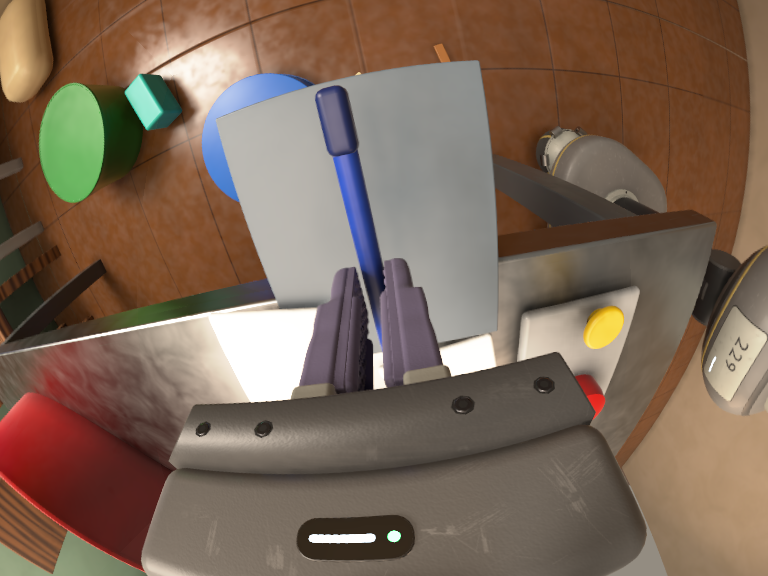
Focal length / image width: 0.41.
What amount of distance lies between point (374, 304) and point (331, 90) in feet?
0.329

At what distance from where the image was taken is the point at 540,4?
2.010ft

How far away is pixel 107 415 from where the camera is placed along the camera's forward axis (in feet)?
1.171

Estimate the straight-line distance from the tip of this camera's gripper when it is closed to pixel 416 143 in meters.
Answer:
0.103

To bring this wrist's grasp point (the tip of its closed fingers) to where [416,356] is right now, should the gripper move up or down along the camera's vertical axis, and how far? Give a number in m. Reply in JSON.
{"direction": "down", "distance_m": 0.019}

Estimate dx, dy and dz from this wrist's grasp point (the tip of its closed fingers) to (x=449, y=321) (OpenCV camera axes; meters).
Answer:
(0.059, 0.028, 0.107)

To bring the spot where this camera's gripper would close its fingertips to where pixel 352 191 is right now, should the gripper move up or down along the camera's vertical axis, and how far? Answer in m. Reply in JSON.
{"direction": "up", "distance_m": 0.040}

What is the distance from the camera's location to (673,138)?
0.799 m

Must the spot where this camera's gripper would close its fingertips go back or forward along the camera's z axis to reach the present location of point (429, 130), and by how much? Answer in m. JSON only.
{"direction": "forward", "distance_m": 0.030}

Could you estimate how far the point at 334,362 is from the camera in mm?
91

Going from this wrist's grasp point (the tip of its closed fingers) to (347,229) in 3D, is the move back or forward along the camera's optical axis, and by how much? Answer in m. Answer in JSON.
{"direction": "forward", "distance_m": 0.063}

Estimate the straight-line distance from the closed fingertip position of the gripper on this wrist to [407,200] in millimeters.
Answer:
83

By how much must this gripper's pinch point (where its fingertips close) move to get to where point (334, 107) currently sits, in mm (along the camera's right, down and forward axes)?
(-15, -70, -47)

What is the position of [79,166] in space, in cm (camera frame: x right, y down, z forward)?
(-96.2, -38.4, 60.3)

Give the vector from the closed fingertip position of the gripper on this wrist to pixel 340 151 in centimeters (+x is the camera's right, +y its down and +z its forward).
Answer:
(-1.3, -5.4, -3.7)

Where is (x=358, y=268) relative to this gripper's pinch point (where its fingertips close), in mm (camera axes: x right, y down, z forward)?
(-15, -15, 79)

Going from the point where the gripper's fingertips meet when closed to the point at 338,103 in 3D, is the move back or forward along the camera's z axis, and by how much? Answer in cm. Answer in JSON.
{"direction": "back", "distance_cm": 4.8}

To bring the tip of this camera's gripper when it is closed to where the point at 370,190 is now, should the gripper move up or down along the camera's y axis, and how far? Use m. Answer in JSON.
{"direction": "up", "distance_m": 0.065}
